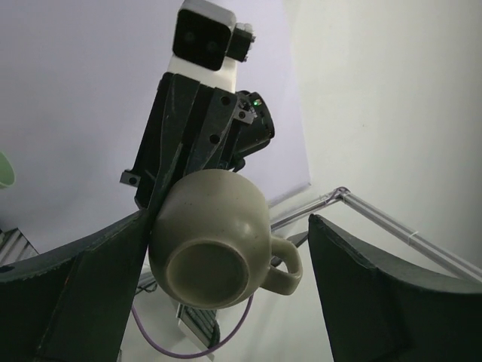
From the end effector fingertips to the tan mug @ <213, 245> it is 0.027m.
